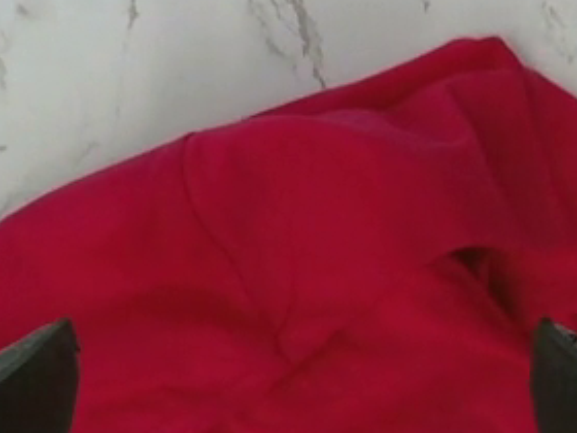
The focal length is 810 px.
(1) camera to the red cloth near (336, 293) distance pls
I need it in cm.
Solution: Around 30.2 centimeters
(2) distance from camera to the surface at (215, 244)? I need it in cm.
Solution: Around 31.0 centimeters
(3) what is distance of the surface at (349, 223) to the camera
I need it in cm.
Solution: Around 28.5 centimeters
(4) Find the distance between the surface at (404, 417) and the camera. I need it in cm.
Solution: Around 30.6 centimeters
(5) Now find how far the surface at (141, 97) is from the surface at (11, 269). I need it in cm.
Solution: Around 9.1 centimeters
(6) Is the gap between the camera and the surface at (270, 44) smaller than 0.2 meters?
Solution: No
